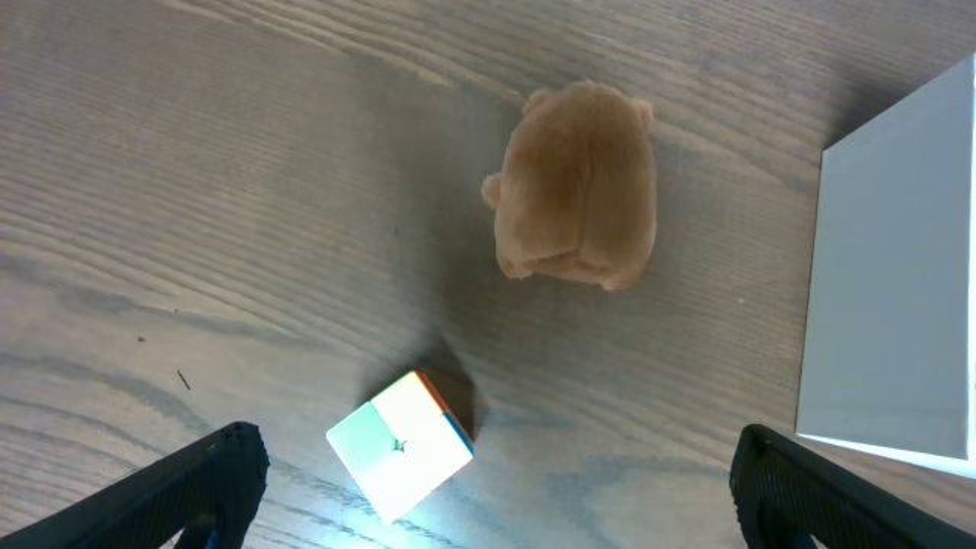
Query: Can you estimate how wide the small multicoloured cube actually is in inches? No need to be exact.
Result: I'd estimate 2 inches.
